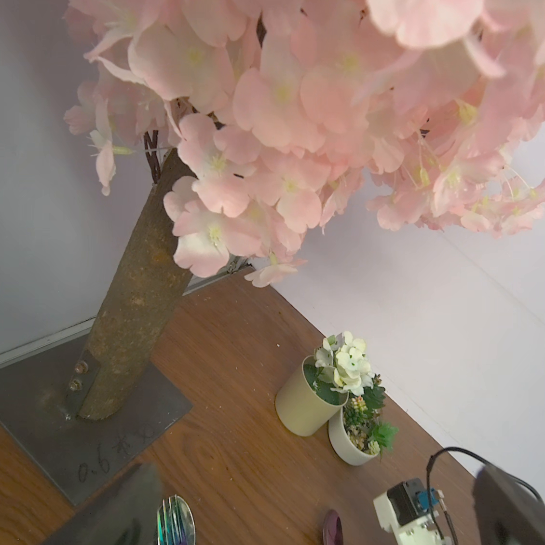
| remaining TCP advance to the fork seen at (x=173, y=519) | 11.2 centimetres. |
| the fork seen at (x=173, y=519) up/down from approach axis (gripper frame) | Down: 22.3 centimetres. |
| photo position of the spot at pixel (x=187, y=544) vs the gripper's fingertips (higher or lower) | Lower. |
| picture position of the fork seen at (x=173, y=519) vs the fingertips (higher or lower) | Lower. |
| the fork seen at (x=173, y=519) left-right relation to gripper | Left. |
